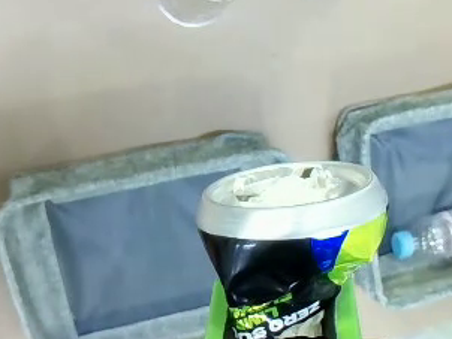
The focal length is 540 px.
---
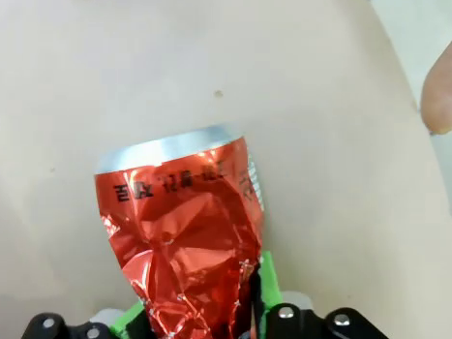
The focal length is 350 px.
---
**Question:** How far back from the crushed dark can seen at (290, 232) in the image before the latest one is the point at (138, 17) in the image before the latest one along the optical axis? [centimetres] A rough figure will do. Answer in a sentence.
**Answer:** Compared with the crushed dark can seen at (290, 232) in the image before the latest one, the point at (138, 17) in the image before the latest one is farther from the lens by 40 cm.

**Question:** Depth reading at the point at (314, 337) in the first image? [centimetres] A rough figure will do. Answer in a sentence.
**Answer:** The camera sees the point at (314, 337) in the first image at a depth of 12 cm.

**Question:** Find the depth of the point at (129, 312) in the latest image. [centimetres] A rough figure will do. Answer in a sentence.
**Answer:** The estimated depth of the point at (129, 312) in the latest image from the camera is 11 cm.

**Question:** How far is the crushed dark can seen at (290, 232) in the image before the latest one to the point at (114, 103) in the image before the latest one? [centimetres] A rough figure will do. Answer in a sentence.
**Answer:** From the crushed dark can seen at (290, 232) in the image before the latest one to the point at (114, 103) in the image before the latest one it is 44 cm.

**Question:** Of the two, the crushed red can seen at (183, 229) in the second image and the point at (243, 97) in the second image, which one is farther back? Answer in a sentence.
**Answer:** Between the crushed red can seen at (183, 229) in the second image and the point at (243, 97) in the second image, the greater distance from the camera belongs to the point at (243, 97) in the second image.

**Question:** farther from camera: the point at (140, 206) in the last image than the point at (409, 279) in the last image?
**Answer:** no

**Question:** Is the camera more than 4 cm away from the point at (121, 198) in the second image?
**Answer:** yes

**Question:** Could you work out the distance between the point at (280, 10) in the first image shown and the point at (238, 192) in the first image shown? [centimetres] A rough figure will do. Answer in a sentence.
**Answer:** The real-world distance between the point at (280, 10) in the first image shown and the point at (238, 192) in the first image shown is approximately 45 cm.

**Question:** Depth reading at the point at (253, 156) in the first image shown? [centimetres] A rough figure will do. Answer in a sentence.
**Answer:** Relative to the camera, the point at (253, 156) in the first image shown sits at a depth of 50 cm.

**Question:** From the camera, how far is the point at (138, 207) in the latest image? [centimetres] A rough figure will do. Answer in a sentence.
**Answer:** The depth of the point at (138, 207) in the latest image is 10 cm.

